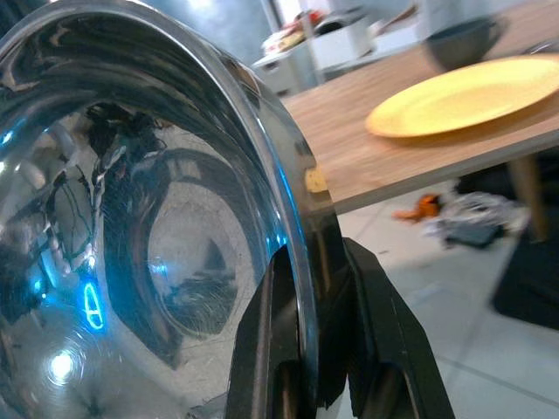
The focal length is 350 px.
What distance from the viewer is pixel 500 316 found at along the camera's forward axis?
862 mm

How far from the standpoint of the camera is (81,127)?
0.143m

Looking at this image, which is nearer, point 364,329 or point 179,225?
point 364,329

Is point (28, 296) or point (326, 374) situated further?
point (28, 296)

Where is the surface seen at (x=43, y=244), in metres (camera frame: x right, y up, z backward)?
(-0.104, -0.018, -0.155)

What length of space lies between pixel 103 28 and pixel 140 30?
16mm

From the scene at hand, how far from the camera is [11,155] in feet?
0.485

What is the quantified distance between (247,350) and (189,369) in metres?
0.087

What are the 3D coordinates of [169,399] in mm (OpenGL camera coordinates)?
(-44, -78, -140)

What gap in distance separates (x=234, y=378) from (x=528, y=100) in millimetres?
384

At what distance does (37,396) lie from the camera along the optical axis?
0.153 m

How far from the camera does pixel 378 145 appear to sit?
16.60 inches

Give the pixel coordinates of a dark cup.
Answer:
(459, 39)

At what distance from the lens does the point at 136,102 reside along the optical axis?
12.8 cm

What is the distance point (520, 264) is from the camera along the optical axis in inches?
37.08

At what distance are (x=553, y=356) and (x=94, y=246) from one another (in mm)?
972

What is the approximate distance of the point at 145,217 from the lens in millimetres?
145
